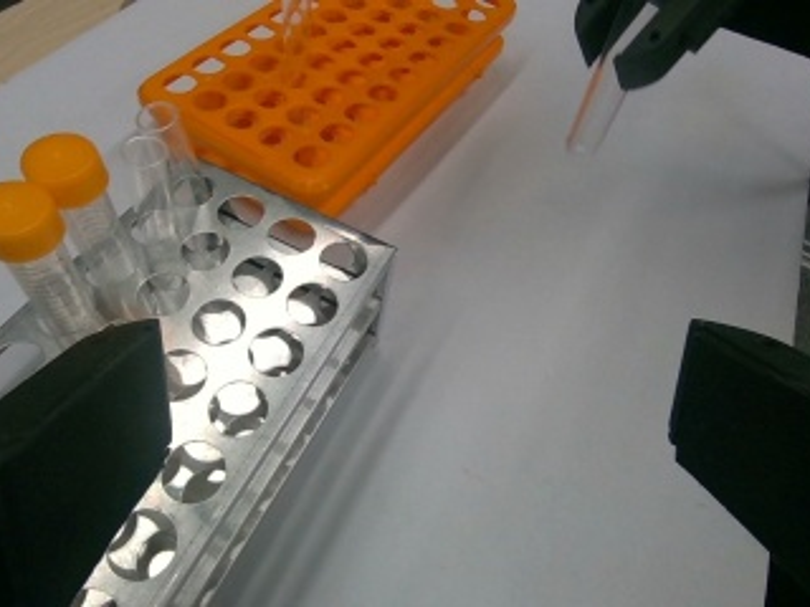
The orange rack at 305,120 is the target. Which way does the orange cap at 62,165 have to move in the image to reach it, right or left?
Right

Looking at the picture, would you say the orange rack at 305,120 is left or right of the orange-capped tube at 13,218?
Right

Suppose the fingers open to 2 inches. Is the orange cap at 62,165 narrow enough to slip between them? Yes or no?
Yes

Is the orange rack at 305,120 located up or down from the orange-capped tube, as seen in the picture?
Up

Does sliding the orange-capped tube across to the orange rack at 305,120 bring it closer to the camera or take it farther from the camera?
Farther

depth check: moving the orange rack at 305,120 to the orange cap at 62,165, does it go closer to the camera or farther from it?
Closer

